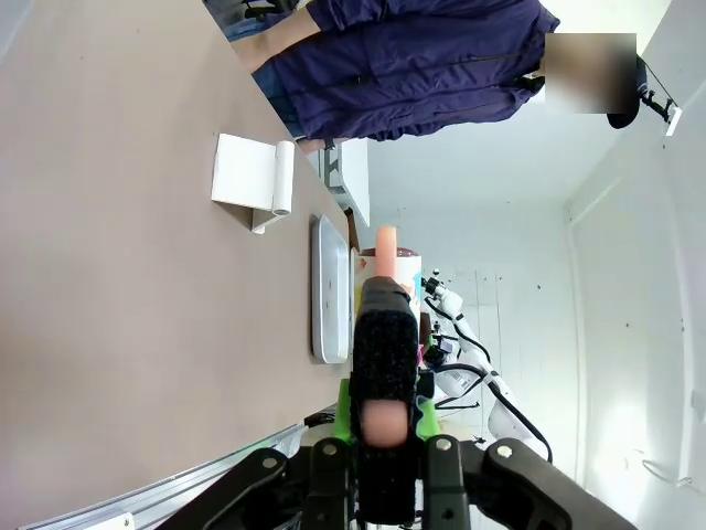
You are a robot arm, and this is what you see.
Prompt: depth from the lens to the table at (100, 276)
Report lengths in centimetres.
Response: 30.4 centimeters

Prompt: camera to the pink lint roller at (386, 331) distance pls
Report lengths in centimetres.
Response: 10.9 centimeters

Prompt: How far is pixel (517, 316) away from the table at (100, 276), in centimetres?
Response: 376.8 centimeters

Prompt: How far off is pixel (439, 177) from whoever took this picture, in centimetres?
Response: 348.0 centimeters

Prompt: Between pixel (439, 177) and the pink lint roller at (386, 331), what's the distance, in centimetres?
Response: 356.1 centimeters

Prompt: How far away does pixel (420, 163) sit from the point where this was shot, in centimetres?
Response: 334.8 centimeters

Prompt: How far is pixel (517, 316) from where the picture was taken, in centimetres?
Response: 359.2 centimeters

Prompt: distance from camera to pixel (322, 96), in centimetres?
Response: 82.8 centimeters

